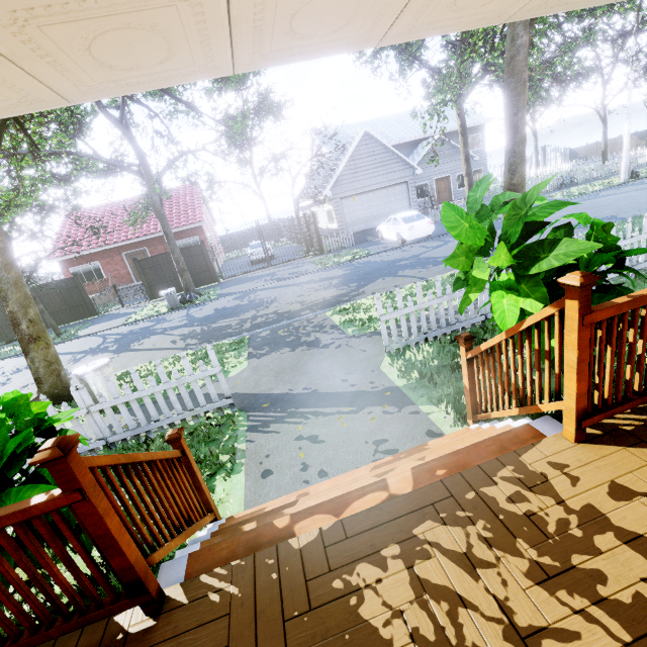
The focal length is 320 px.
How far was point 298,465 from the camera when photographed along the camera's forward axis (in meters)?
3.72

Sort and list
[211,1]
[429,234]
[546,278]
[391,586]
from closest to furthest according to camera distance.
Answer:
1. [211,1]
2. [391,586]
3. [546,278]
4. [429,234]

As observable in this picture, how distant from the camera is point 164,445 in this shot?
15.5 ft

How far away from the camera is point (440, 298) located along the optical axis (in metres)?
5.61

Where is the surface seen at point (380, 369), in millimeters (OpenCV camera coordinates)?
(964, 776, 5457)

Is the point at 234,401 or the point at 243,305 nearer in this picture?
the point at 234,401

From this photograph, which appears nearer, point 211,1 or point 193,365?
point 211,1

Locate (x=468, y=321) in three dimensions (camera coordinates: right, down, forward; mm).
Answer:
(2636, -28, 5879)

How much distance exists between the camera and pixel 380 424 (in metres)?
4.06

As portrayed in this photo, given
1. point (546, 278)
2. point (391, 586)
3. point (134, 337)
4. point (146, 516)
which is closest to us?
point (391, 586)

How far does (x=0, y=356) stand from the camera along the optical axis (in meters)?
14.7

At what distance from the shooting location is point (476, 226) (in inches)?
106

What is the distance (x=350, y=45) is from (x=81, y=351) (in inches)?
556

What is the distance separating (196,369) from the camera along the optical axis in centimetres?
761

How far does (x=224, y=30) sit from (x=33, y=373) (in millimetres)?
8666

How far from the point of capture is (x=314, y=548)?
6.41 ft

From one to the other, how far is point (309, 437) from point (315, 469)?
60cm

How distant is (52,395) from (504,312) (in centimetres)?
926

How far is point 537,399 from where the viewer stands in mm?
2469

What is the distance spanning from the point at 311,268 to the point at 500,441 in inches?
605

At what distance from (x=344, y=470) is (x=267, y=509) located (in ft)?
3.05

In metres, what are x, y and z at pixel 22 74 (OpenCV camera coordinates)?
(-1.46, -1.21, 1.57)
